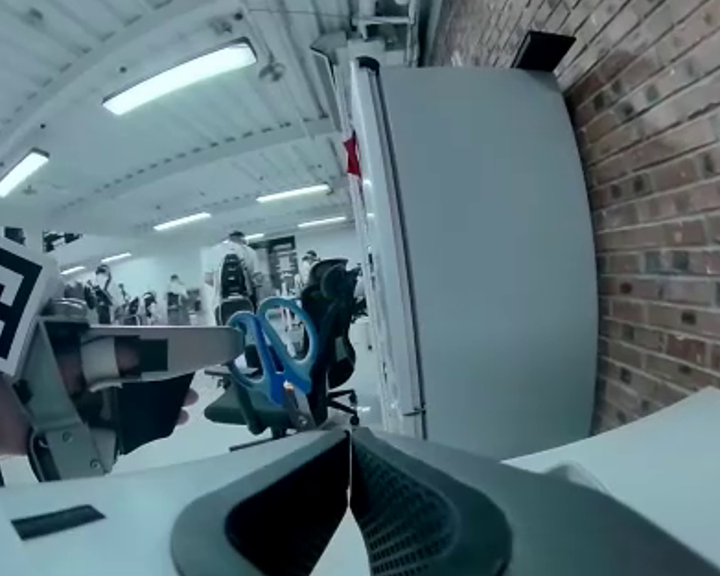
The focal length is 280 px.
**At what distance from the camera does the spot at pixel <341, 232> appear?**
Estimated at 3602 millimetres.

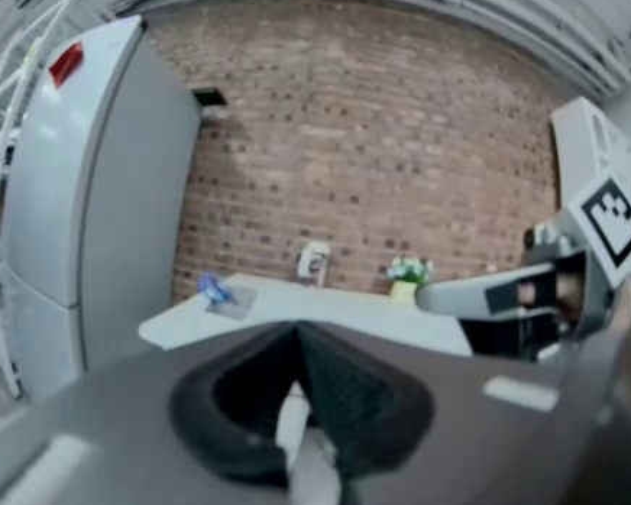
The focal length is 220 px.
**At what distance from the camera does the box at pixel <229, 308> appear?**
Estimated at 427 millimetres.

